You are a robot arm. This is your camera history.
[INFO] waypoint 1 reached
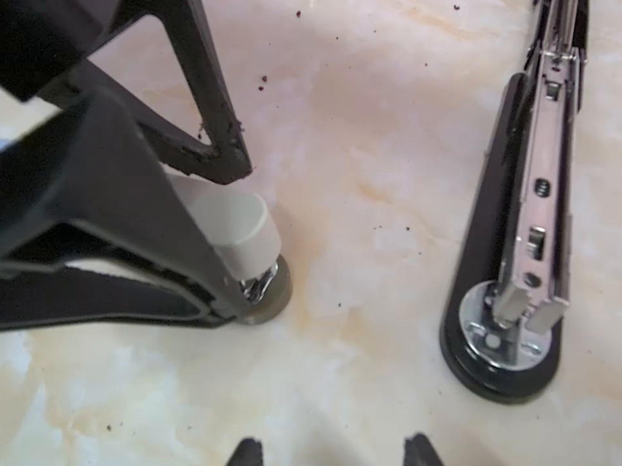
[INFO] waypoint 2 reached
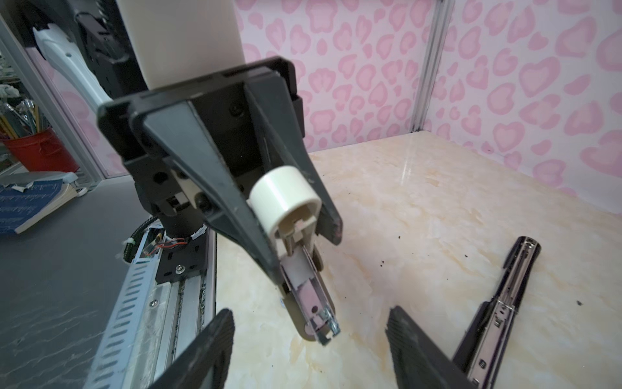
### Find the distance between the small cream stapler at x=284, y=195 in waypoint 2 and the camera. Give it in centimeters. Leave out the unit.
7.0

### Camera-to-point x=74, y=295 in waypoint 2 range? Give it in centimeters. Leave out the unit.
31.2

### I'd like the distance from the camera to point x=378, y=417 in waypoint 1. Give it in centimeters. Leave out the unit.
13.6

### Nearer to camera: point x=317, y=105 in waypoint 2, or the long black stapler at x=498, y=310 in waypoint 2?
long black stapler at x=498, y=310 in waypoint 2

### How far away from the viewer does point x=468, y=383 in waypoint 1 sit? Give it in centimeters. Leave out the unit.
13.4

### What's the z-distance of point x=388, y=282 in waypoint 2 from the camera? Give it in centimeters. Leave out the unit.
31.3

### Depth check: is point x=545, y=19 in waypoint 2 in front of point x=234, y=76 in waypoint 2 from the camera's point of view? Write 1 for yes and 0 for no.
0

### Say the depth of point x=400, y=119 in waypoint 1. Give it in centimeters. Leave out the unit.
21.0

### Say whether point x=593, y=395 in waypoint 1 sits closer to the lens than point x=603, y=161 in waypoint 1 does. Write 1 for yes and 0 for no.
1

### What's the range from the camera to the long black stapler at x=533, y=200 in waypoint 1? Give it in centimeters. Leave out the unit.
13.9

